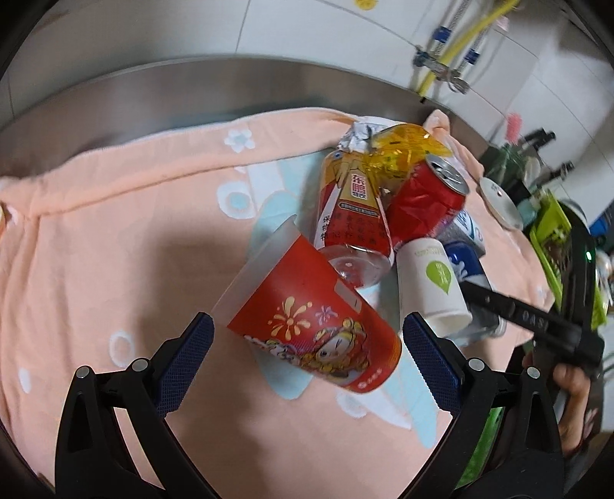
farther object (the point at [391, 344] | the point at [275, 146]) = point at [275, 146]
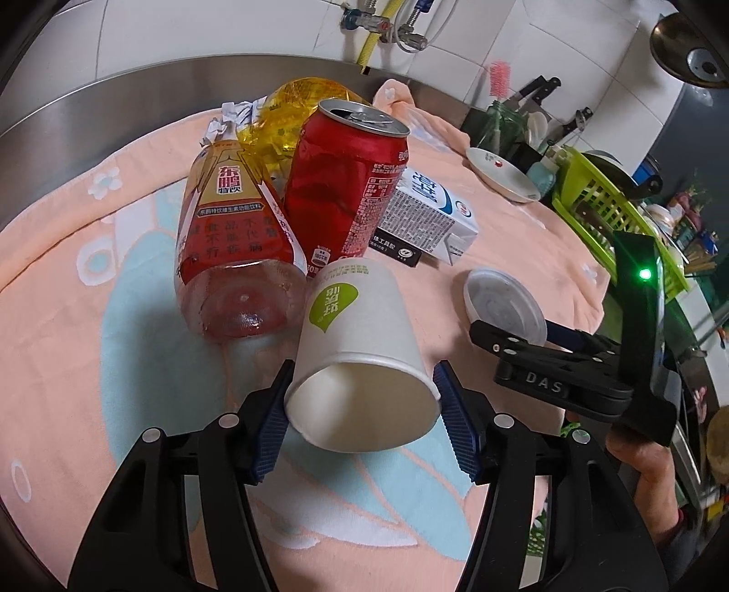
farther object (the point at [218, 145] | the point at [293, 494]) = point at [218, 145]
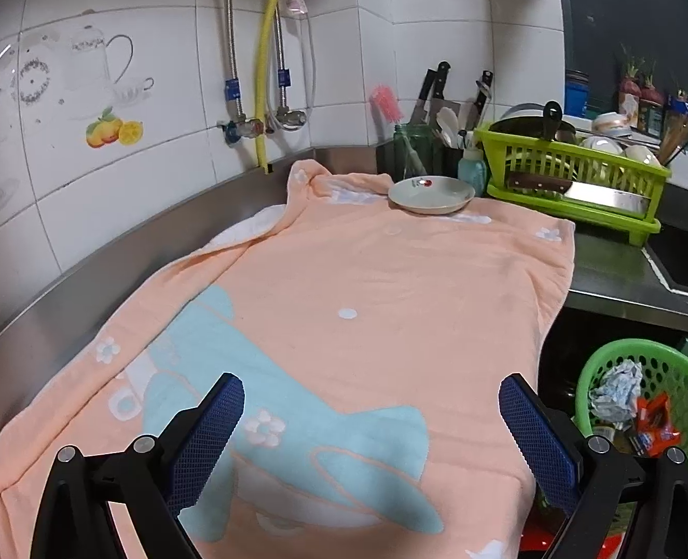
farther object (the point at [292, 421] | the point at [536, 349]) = point at [536, 349]
